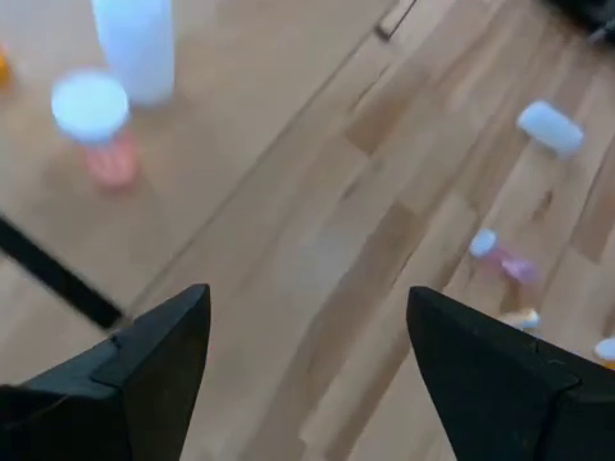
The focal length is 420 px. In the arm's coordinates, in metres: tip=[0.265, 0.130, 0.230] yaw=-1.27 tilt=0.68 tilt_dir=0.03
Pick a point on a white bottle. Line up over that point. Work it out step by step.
White bottle: pixel (132, 21)
Going straight down, the gripper lands at: (230, 345)
Gap right in the image ≈ -0.062 m
Gap up in the image ≈ 0.118 m
Image right, in the arm's axes = (cos(yaw), sin(yaw)) = (cos(-1.27), sin(-1.27)) = (0.296, -0.955)
Image up, in the arm's axes = (-sin(yaw), cos(yaw)) = (0.955, 0.296)
Move = gap right * image right + gap up * image up = -0.062 * (0.296, -0.955) + 0.118 * (0.955, 0.296) = (0.094, 0.094) m
Target = tip + move = (0.265, 0.130) + (0.094, 0.094) = (0.359, 0.224) m
Distance to move = sqrt(0.094^2 + 0.094^2) = 0.133 m
Lined up already (within 0.02 m)? 0.133 >= 0.02, so no
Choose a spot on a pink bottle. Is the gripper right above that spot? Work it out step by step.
Pink bottle: pixel (486, 250)
Going straight down, the gripper lands at: (230, 345)
Gap right in the image ≈ 0.242 m
Gap up in the image ≈ 0.089 m
Image right, in the arm's axes = (cos(yaw), sin(yaw)) = (cos(-1.27), sin(-1.27)) = (0.296, -0.955)
Image up, in the arm's axes = (-sin(yaw), cos(yaw)) = (0.955, 0.296)
Move = gap right * image right + gap up * image up = 0.242 * (0.296, -0.955) + 0.089 * (0.955, 0.296) = (0.157, -0.205) m
Target = tip + move = (0.265, 0.130) + (0.157, -0.205) = (0.422, -0.075) m
Distance to move = sqrt(0.157^2 + (-0.205)^2) = 0.258 m
Lined up (within 0.02 m)? 0.258 >= 0.02, so no
